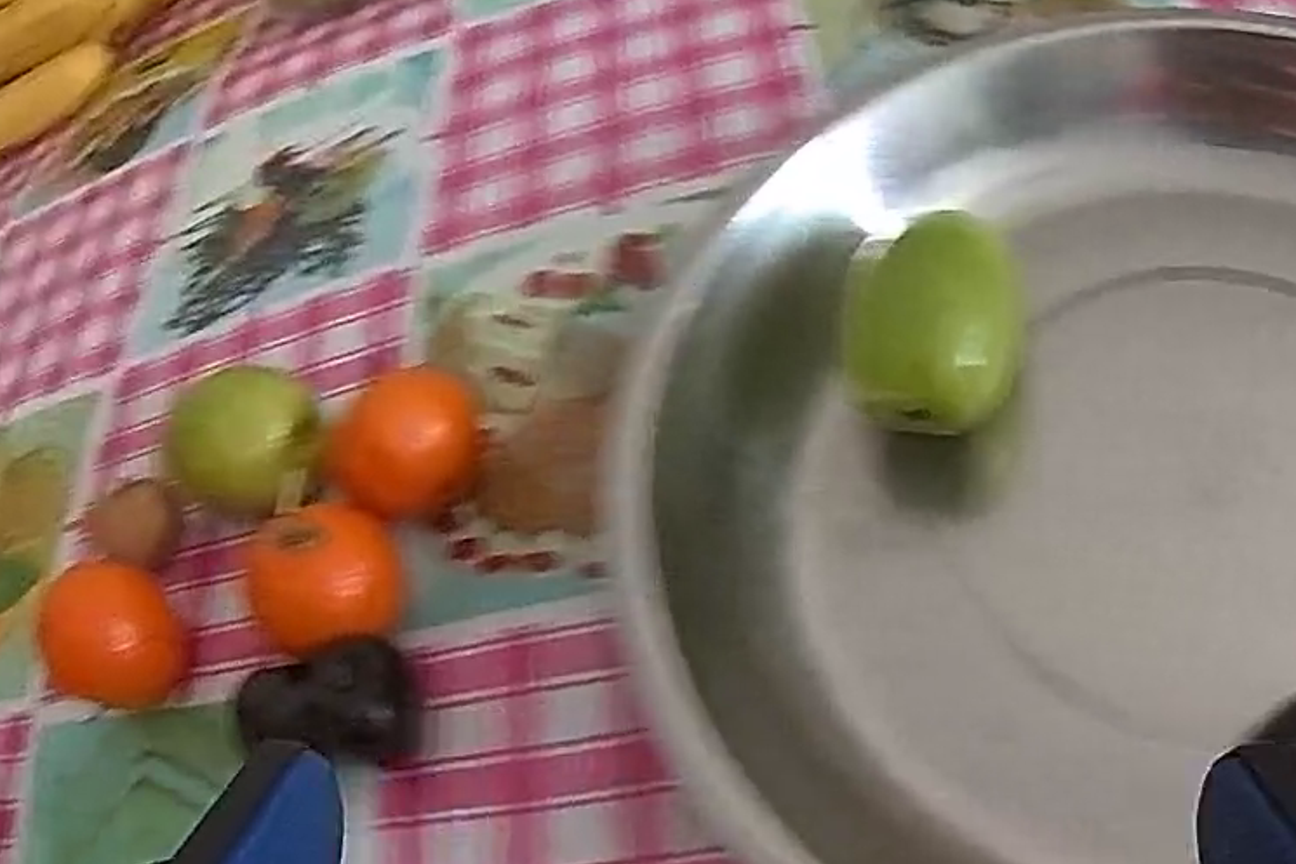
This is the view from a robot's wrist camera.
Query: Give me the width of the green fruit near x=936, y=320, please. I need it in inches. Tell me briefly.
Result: That'd be about 1.4in.
